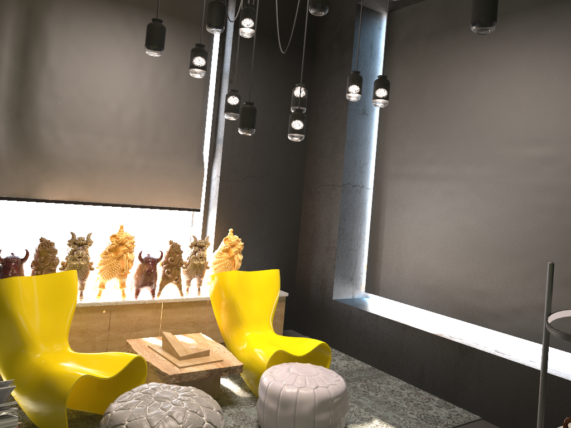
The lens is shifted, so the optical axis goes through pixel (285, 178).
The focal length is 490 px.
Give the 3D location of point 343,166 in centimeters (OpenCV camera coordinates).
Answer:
(62, -13, 528)

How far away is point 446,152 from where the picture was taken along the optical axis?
4.72m

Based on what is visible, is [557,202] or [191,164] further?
[191,164]

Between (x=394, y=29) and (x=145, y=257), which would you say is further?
(x=394, y=29)

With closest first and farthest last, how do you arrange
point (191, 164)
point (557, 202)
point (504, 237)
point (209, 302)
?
point (557, 202) < point (504, 237) < point (209, 302) < point (191, 164)

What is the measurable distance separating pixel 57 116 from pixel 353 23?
3153 mm

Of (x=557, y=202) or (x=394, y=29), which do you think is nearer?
(x=557, y=202)

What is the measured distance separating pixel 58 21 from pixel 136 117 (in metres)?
1.09

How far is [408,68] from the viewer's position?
5.22 meters

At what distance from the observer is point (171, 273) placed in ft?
14.6

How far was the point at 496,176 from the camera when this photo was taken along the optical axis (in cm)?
427

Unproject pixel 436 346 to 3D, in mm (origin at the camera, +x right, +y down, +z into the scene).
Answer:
(1256, 1405, 4108)

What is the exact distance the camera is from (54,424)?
276 cm

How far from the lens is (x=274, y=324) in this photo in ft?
16.9

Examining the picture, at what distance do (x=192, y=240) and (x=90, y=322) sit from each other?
1.60 metres

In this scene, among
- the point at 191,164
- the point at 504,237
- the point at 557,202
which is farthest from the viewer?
the point at 191,164

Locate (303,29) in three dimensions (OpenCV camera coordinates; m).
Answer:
(0.21, -1.75, 5.80)

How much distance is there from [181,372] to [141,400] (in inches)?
24.1

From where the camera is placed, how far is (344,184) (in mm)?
5297

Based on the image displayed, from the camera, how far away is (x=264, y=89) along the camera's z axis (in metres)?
5.50

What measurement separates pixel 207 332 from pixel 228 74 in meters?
2.64

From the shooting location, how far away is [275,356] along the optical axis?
13.9 ft

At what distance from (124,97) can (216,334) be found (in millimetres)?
2481
